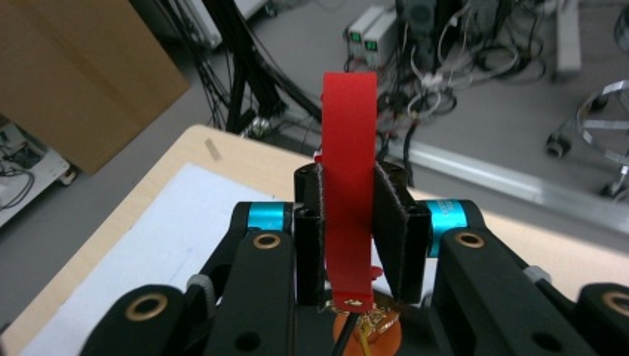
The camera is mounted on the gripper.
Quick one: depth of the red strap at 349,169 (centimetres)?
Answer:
Its depth is about 9.6 centimetres.
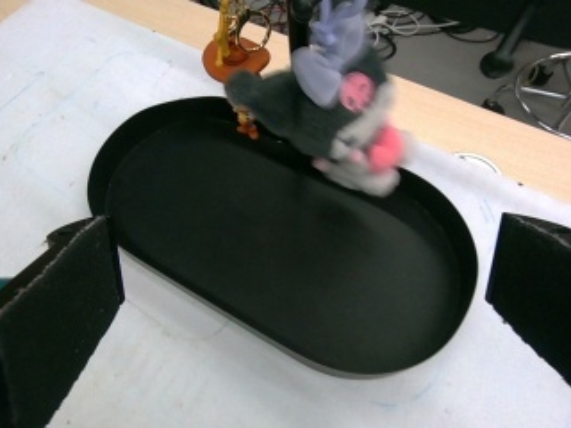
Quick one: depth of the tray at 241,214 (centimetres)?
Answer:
Its depth is about 30.9 centimetres.
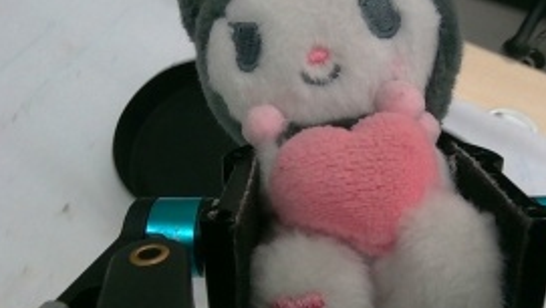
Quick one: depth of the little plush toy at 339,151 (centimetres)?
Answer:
Its depth is about 6.7 centimetres.
